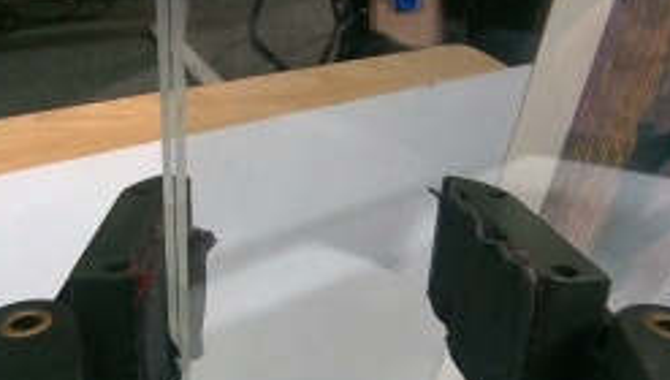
Is the point at (147, 272) more in the foreground than the point at (117, 74)?

yes

The point at (17, 169) is how far from the camera? Answer in meters.

0.340

Tell me the distance between the camera and the point at (25, 221). Answer in meters.

0.282

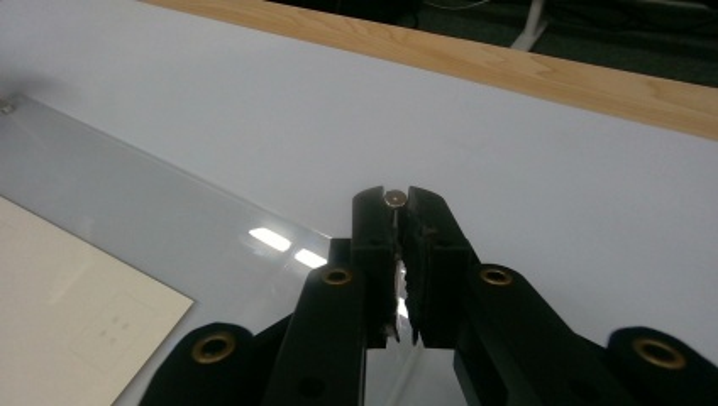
Is the point at (21, 259) more in the foreground than the point at (88, 83)?

yes

The point at (515, 137) is how far from the camera? Answer in meters.

0.205

Tell me the distance between the camera and the point at (246, 49). Answer in meters.

0.295

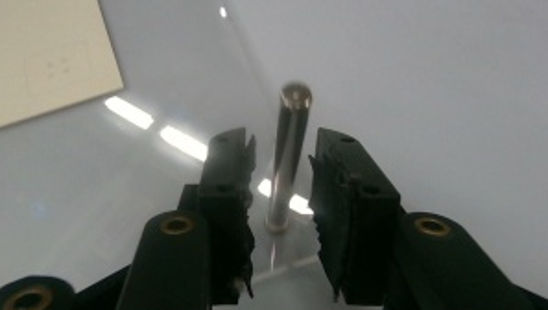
Is the point at (148, 209) more in the foreground than the point at (268, 80)?

yes

The point at (272, 257) is how far from the camera? Answer in meters.

0.131

Tell me the distance between the camera and the point at (274, 248). Answer in meters.

0.132

